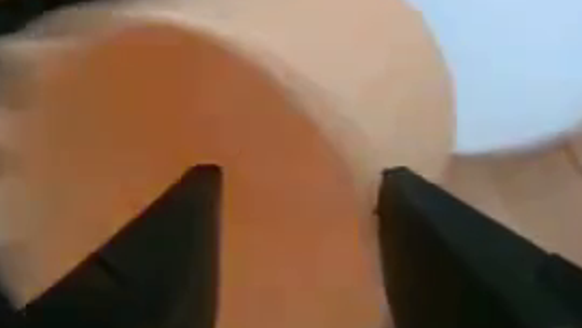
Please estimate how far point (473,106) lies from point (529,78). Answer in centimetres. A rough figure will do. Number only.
4
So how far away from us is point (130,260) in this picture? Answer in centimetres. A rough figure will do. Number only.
7
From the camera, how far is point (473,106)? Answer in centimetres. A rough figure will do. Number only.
45
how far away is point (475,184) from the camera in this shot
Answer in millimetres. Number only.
426
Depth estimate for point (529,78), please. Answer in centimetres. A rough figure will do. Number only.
45
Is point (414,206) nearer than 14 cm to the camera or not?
Yep
